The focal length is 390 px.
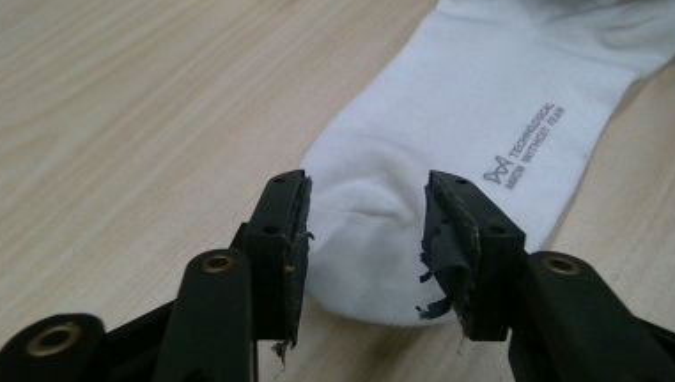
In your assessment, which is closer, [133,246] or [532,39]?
[133,246]

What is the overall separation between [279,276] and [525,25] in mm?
152

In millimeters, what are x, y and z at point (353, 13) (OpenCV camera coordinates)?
(7, -83, 177)

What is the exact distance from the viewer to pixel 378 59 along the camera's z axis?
0.162m

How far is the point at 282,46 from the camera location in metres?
0.168

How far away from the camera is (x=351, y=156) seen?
0.390 ft

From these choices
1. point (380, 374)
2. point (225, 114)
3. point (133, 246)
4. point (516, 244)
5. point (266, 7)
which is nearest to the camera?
point (516, 244)

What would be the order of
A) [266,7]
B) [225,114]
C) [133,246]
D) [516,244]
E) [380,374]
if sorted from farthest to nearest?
[266,7], [225,114], [133,246], [380,374], [516,244]

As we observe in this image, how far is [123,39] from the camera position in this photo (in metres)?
0.177

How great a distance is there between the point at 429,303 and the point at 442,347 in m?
0.012

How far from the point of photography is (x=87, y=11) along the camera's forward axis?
18.9 cm

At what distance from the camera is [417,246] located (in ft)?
0.337

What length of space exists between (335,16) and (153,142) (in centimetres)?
9.8

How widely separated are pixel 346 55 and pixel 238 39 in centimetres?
5.0

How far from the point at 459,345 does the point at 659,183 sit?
8.8 cm

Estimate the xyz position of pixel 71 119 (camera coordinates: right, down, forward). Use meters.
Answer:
(-0.108, -0.029, 0.154)

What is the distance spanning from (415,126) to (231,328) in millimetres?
105

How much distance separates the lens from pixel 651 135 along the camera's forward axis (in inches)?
5.36

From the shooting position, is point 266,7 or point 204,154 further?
point 266,7

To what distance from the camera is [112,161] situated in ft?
0.468

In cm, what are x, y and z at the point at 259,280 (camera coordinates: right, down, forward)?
(-1.4, 1.6, 7.1)

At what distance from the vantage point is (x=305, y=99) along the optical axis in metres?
0.152

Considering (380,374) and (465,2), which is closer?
(380,374)
